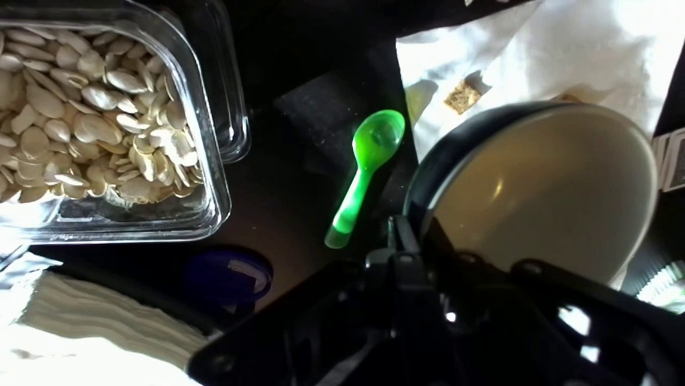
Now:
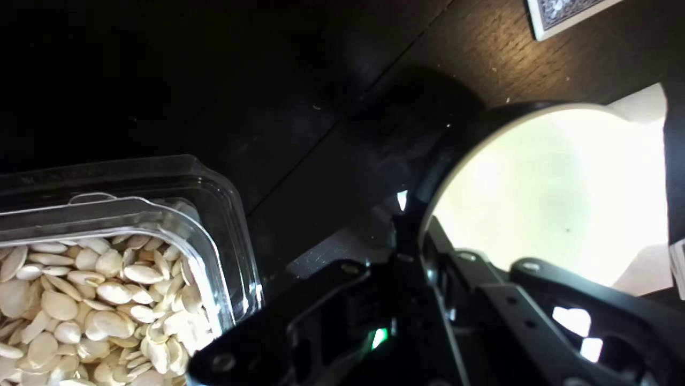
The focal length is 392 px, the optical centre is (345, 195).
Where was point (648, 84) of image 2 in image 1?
out of view
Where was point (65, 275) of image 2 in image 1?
[47, 72]
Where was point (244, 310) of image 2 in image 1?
[229, 138]
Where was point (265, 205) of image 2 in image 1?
[256, 30]
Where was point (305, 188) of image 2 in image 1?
[300, 18]
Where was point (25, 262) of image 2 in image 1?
[4, 51]
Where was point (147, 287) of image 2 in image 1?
[132, 97]
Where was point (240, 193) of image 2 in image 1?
[229, 12]
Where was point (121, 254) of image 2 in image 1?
[102, 57]
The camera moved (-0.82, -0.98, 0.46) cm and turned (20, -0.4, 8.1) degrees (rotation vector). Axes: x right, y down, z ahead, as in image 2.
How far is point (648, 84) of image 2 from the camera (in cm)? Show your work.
Match in image 1: out of view, so can't triangulate
Depth ~ 23.1 cm
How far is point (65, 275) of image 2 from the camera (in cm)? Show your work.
Match in image 1: (47, 72)
Lens distortion: small
Corrected for the turn = (47, 72) rotated by (-20, 0.4, -8.1) degrees = (55, 254)
Shift in y = 254 - 275 = -21 px
Pixels from centre = 254 - 195 = 59 px
Depth = (focal length * move down - pixels from centre * move ahead) / shift = (392 * (-0.98) - 59 * 0.46) / (-21) = (-384.16 - 27.14) / (-21) = -411.3 / (-21) = 19.6 cm
